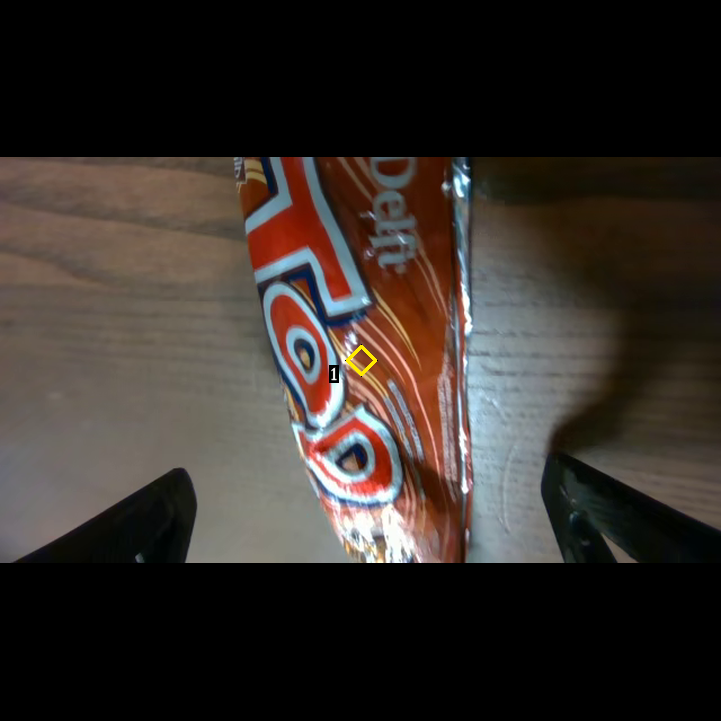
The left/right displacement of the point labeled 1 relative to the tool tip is 0.1cm right.
